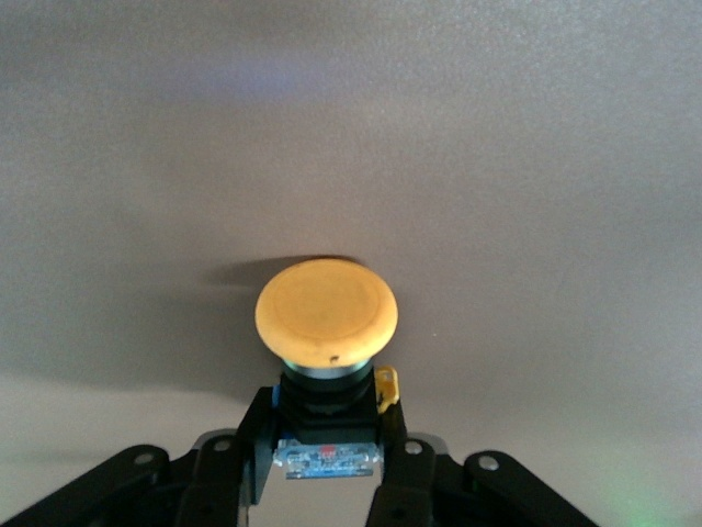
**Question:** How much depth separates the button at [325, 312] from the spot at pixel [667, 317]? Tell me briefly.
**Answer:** It's 4.6 centimetres farther away.

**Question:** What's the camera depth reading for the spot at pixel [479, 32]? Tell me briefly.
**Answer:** Around 9.4 centimetres.

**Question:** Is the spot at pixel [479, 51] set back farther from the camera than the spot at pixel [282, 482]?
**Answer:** no

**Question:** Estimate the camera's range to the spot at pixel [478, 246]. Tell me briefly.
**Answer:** 13.0 centimetres from the camera.

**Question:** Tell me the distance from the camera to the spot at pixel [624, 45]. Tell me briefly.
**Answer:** About 9.9 centimetres.

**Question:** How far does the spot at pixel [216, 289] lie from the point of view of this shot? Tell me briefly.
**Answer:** Somewhere near 13.1 centimetres.

